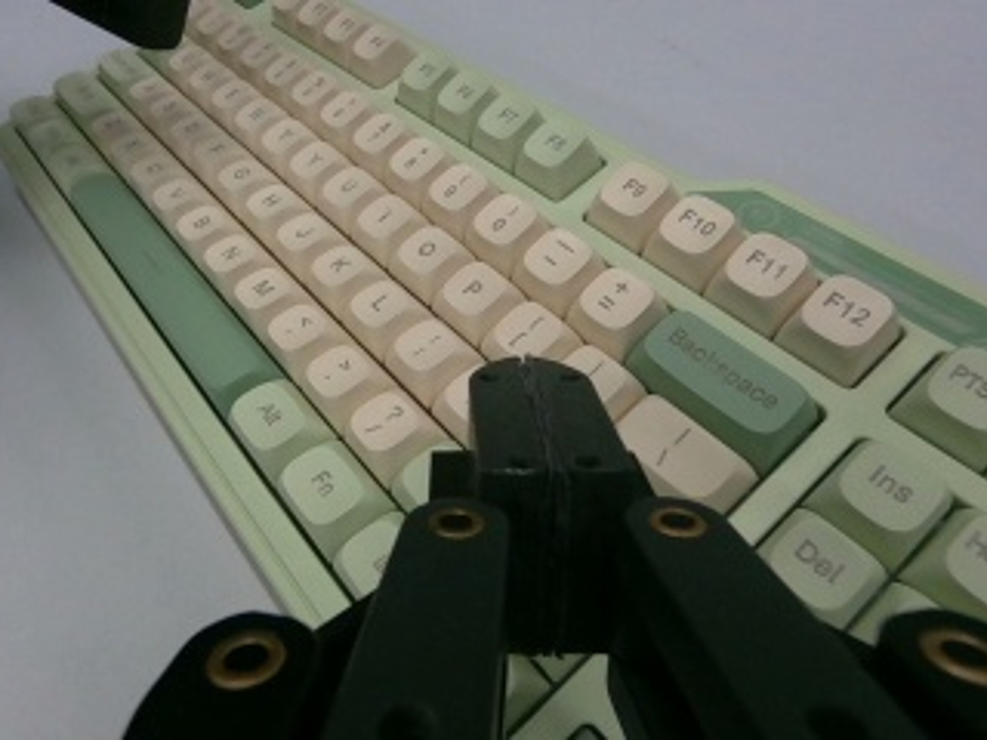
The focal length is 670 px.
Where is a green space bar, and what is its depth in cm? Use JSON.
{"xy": [223, 356], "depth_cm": 16.5}
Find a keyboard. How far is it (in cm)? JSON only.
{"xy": [343, 223], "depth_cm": 18.9}
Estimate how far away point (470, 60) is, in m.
0.279
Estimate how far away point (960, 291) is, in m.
0.143
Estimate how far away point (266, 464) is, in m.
0.146
